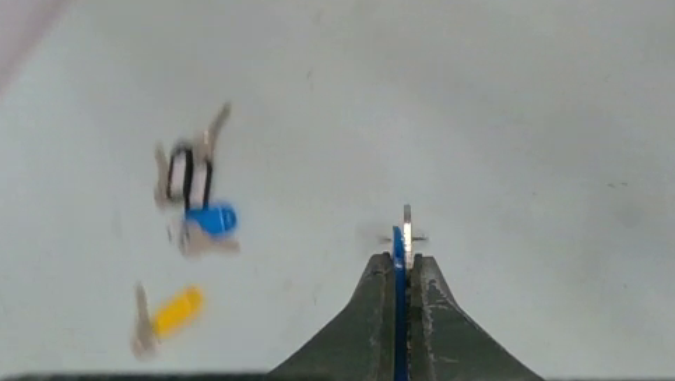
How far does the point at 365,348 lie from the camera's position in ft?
0.289

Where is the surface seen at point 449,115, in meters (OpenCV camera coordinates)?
(0.076, -0.051, 0.402)

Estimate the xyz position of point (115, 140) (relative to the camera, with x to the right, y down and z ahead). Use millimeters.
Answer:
(-186, -42, 537)

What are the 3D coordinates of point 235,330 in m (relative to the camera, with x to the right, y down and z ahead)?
(-0.071, 0.100, 0.440)

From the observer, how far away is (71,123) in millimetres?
566

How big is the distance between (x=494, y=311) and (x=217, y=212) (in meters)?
0.219

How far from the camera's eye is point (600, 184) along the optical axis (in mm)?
346

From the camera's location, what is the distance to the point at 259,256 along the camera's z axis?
1.458ft

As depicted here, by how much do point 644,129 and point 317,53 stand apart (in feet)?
0.792

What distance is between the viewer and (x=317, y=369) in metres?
0.080

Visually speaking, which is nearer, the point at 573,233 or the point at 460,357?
the point at 460,357

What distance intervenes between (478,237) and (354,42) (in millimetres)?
177

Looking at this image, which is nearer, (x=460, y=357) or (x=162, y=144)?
(x=460, y=357)

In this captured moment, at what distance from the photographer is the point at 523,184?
0.368 m

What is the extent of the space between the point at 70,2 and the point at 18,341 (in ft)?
1.033

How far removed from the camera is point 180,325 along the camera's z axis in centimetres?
46.1

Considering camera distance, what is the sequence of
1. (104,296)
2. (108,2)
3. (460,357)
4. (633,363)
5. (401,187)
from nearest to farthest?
1. (460,357)
2. (633,363)
3. (401,187)
4. (104,296)
5. (108,2)

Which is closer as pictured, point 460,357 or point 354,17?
point 460,357

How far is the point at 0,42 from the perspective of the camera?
0.598 meters

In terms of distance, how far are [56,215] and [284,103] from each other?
232 mm

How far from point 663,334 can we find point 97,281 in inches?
16.55

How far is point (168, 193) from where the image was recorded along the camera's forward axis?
1.607 ft

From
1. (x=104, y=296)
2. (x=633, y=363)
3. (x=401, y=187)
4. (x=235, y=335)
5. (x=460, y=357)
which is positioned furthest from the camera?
(x=104, y=296)
